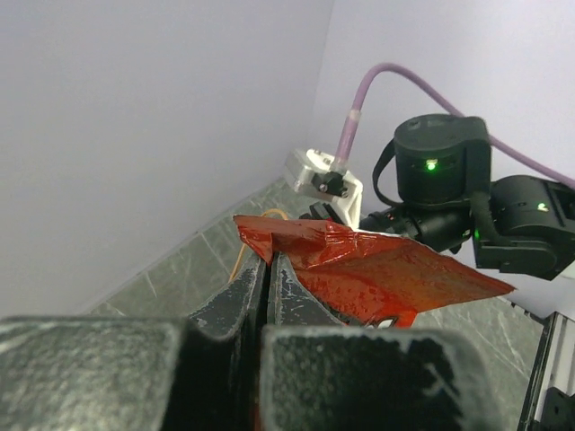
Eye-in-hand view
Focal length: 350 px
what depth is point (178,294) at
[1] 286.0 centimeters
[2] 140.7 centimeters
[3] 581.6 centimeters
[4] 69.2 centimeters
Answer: 4
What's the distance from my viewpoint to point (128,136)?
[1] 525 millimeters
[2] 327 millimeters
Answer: 1
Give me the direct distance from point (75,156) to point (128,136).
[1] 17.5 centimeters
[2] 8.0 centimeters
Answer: 2
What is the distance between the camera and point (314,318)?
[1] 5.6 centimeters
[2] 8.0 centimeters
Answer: 2
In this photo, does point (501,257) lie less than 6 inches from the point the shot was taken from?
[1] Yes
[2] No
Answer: 2
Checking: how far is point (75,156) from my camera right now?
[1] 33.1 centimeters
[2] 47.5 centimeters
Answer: 2
